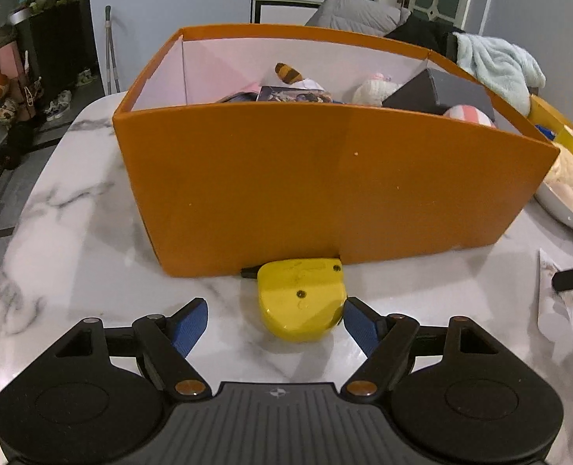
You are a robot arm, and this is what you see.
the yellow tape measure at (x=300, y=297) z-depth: 16.4 centimeters
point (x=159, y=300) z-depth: 17.2 centimeters
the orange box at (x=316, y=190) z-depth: 14.2 centimeters
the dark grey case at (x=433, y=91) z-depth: 16.8 centimeters
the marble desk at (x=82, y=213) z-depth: 21.1 centimeters
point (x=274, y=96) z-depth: 20.5 centimeters
